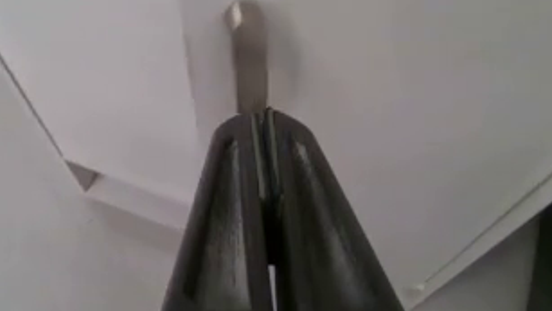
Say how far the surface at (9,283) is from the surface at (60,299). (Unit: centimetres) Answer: About 8.7 centimetres
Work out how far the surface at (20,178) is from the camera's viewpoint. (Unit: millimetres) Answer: About 958 millimetres
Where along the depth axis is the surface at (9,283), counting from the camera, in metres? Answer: About 0.869 metres
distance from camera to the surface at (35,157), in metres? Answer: About 0.978 metres
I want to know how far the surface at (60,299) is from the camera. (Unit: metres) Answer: About 0.862 metres
